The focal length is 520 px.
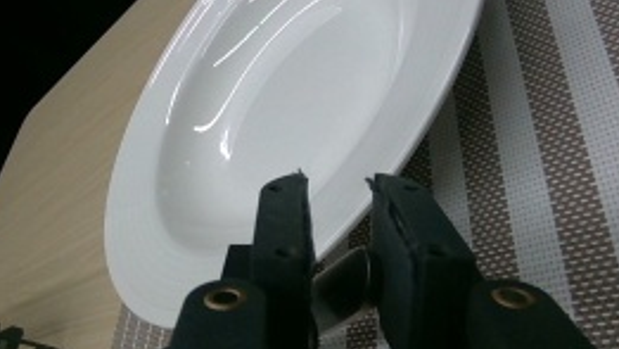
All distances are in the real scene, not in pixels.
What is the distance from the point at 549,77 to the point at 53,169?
494 mm

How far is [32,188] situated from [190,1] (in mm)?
287

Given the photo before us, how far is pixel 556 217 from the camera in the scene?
134mm

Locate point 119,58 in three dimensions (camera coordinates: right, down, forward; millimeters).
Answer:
(-193, -118, 519)

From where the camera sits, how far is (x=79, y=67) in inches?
25.22

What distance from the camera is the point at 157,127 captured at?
27.5cm

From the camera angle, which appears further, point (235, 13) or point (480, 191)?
point (235, 13)

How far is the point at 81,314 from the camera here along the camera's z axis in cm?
31.7

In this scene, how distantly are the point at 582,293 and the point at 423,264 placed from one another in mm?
70

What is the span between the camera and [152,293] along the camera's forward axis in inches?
7.72

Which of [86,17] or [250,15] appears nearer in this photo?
[250,15]

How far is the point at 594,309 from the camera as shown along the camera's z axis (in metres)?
0.119

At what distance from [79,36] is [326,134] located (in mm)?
1602

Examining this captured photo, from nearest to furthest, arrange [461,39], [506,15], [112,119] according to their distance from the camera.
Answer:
[461,39], [506,15], [112,119]

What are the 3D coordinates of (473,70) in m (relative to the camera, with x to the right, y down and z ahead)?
(0.055, -0.035, 0.176)

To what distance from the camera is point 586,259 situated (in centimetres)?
12.5

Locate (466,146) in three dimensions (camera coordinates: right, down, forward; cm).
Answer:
(4.9, -0.9, 16.5)

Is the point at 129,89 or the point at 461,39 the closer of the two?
the point at 461,39

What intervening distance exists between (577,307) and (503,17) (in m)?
0.100

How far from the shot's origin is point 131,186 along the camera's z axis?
0.843ft

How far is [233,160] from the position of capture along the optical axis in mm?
256

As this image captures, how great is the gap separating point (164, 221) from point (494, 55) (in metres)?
0.152

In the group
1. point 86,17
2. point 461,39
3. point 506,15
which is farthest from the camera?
point 86,17
